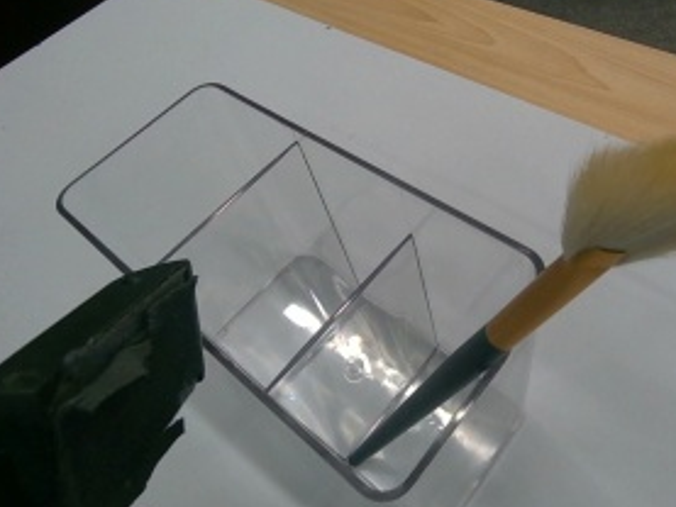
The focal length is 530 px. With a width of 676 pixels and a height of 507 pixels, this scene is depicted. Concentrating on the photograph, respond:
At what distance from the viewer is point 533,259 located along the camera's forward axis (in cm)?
11.3

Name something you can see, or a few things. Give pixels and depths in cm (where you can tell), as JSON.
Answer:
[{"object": "clear plastic organiser", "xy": [133, 147]}, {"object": "makeup brush", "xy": [547, 291], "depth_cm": 9.1}]

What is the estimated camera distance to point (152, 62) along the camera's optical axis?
0.384 meters

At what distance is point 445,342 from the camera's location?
0.202 metres

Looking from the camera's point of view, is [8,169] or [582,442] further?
[8,169]

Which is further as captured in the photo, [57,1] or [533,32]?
[57,1]

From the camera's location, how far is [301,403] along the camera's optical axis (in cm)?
21.3

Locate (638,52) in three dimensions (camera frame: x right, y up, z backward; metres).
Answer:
(0.188, 0.127, -0.311)

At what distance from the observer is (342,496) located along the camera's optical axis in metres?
0.194

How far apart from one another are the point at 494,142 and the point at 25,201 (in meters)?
0.270

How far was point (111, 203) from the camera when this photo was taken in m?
0.173

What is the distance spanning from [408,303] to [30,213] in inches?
9.86

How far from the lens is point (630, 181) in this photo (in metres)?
0.070

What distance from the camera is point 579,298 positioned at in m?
0.210

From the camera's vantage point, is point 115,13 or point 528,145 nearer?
point 528,145

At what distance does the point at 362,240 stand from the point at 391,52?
0.195 m

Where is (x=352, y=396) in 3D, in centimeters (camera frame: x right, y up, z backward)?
(0.6, -5.7, -21.1)

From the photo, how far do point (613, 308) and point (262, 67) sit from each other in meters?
0.262
